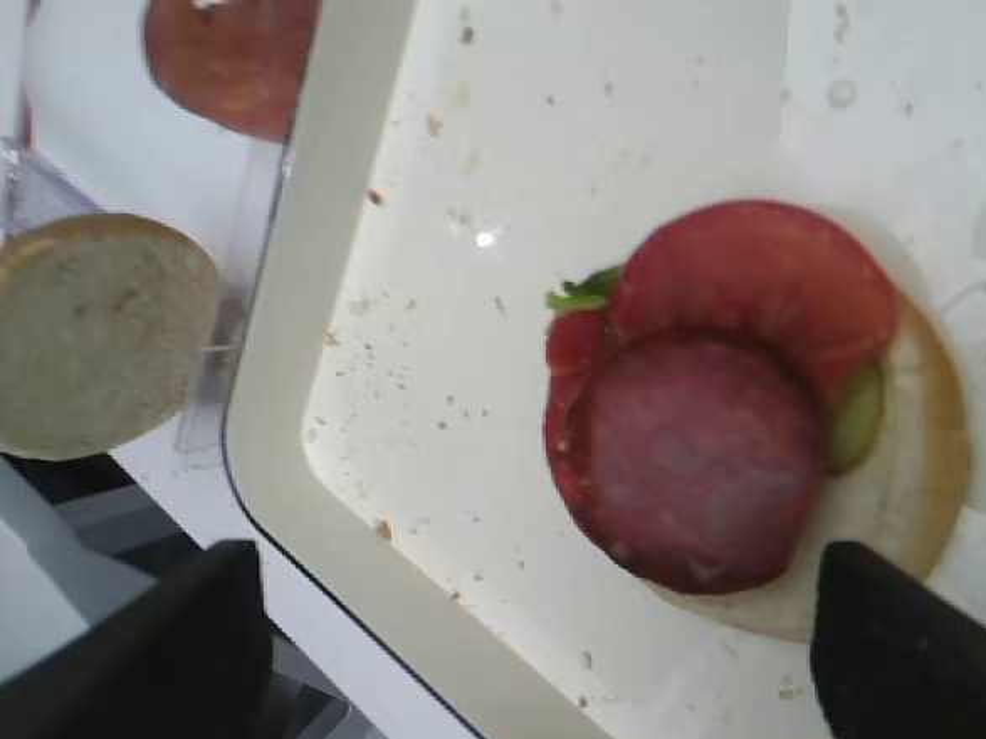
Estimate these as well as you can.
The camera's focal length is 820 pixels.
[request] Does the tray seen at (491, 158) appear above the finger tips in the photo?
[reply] yes
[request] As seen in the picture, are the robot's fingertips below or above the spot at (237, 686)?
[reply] above
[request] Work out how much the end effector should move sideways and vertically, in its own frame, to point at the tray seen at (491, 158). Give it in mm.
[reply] left 13 and up 48
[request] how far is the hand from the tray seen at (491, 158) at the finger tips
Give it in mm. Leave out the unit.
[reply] 135
